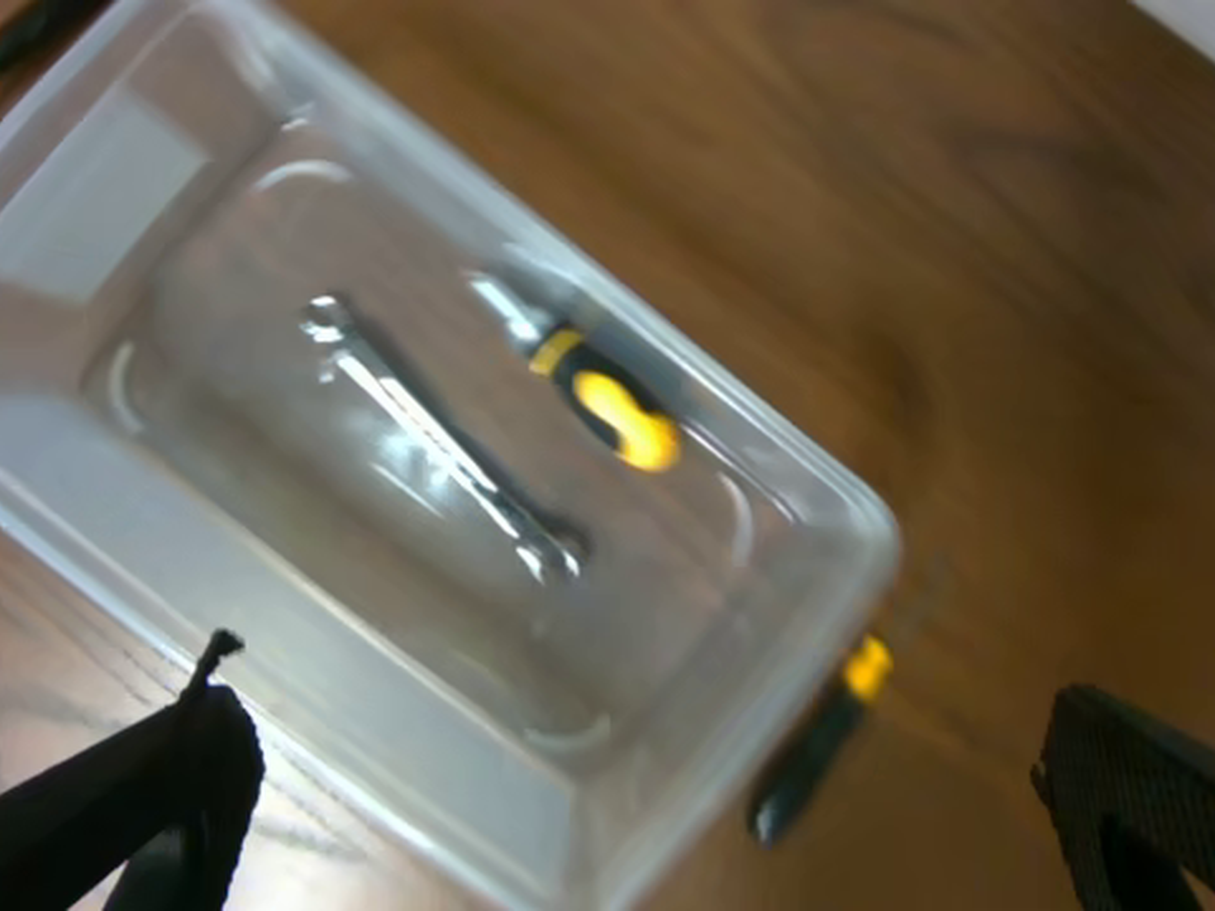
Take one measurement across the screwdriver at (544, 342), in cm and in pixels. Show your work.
Actual size ~ 12.4 cm
Edges: (472, 277), (674, 461)
Apparent size = sqrt((674 - 472)**2 + (461 - 277)**2) = 273 px
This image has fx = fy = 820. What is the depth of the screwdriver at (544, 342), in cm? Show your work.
Distance from the camera = focal length * actual size / apparent size = 820 * 12.4 / 273 = 37.2 cm
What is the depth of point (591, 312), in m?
0.362
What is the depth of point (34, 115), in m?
0.259
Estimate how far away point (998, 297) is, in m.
0.385
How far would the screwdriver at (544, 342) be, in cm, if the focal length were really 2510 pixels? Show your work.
Distance from the camera = focal length * actual size / apparent size = 2510 * 12.4 / 273 = 114.0 cm
